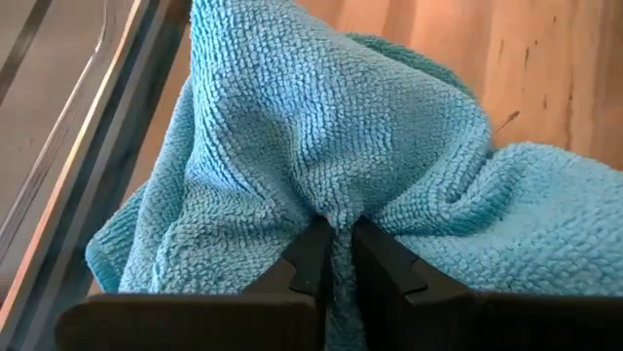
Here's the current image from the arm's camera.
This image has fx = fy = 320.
You're looking through the wrist camera. How would you move to aim straight at the teal towel seen at (x=321, y=116), in m? No need to be exact. 0.01 left; 0.04 up
